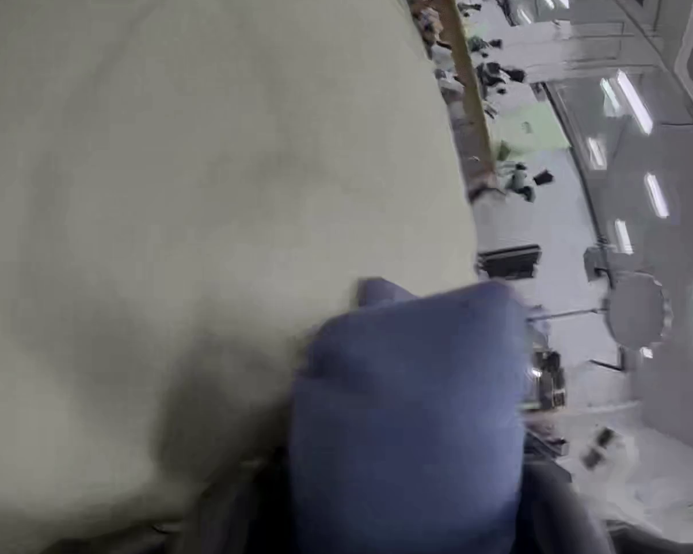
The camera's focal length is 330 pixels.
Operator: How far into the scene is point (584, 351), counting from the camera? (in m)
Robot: ~5.95 meters
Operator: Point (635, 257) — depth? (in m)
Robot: ~5.24 meters
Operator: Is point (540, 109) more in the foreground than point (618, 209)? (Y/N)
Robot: Y
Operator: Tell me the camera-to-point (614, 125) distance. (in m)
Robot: ~5.46 meters
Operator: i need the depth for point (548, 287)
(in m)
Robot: ~6.12 meters
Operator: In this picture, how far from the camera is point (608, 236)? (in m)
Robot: ~6.13 meters
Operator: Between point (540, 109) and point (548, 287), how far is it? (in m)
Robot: ~3.70 meters
